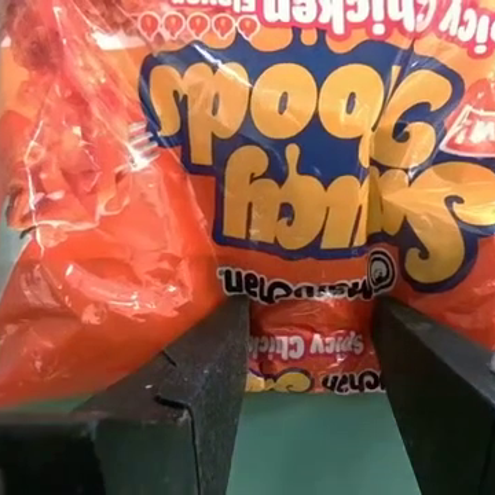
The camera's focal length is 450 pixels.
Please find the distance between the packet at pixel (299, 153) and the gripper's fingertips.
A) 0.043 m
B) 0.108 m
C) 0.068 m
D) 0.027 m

A) 0.043 m

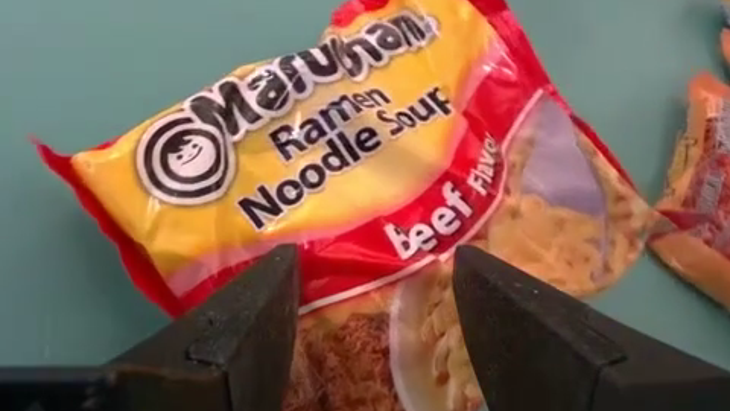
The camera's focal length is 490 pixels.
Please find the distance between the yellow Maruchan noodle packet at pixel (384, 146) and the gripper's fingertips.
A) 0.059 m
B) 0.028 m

B) 0.028 m

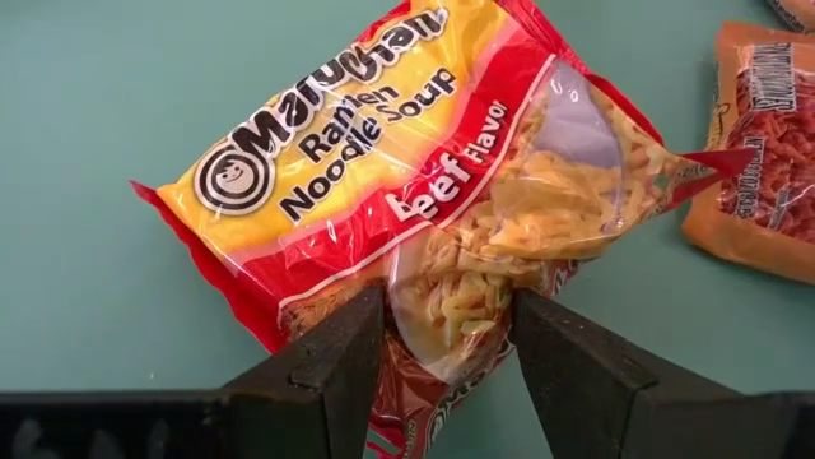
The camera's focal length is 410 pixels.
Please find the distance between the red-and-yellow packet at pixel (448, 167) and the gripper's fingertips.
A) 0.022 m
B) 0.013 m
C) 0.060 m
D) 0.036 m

D) 0.036 m

